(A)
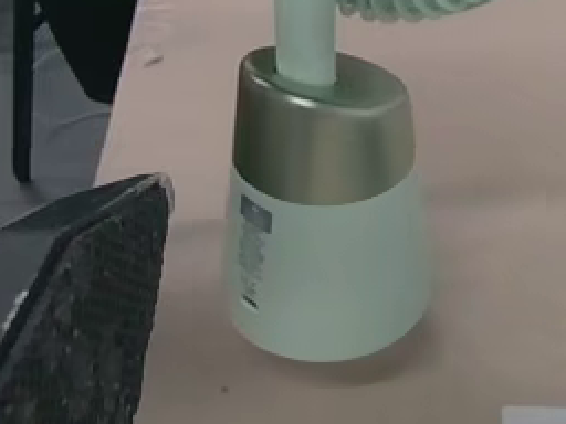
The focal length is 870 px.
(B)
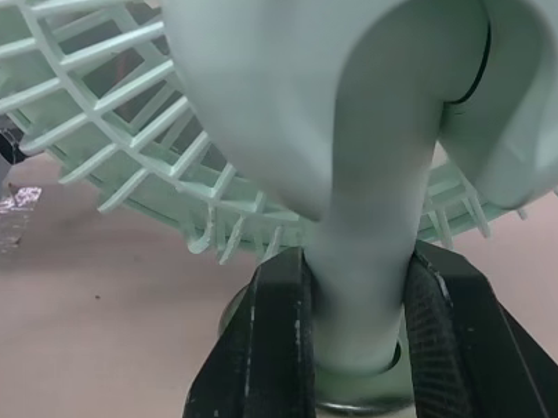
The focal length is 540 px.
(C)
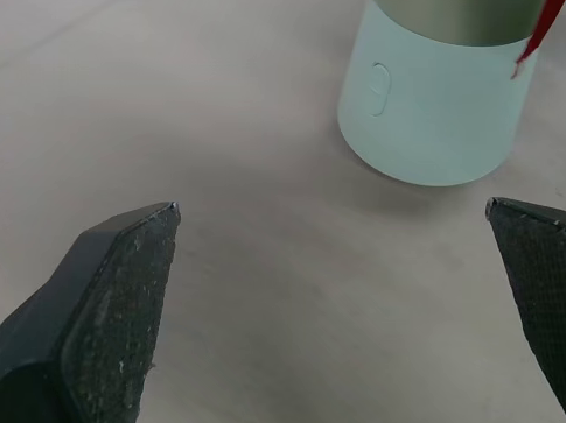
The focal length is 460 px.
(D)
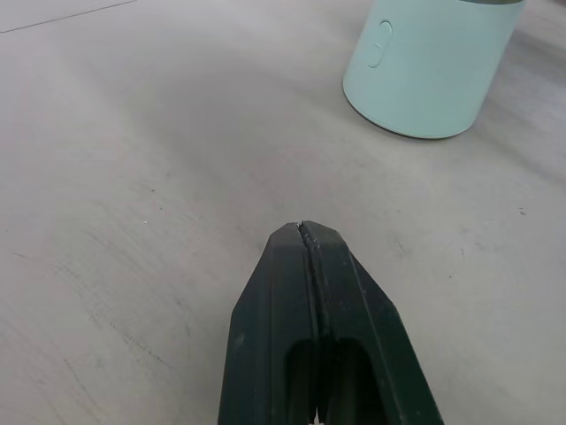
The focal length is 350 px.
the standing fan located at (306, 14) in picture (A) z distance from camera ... 25.2 cm
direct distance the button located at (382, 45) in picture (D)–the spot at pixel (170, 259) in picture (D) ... 13.5 cm
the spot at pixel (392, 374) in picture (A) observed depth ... 34.1 cm
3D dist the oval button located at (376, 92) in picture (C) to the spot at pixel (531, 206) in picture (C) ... 10.2 cm
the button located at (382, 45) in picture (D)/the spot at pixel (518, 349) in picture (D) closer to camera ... the spot at pixel (518, 349) in picture (D)
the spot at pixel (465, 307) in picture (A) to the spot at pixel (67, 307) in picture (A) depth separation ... 28.2 cm
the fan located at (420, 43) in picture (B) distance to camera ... 5.9 cm
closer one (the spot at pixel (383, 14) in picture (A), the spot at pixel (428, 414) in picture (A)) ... the spot at pixel (383, 14) in picture (A)
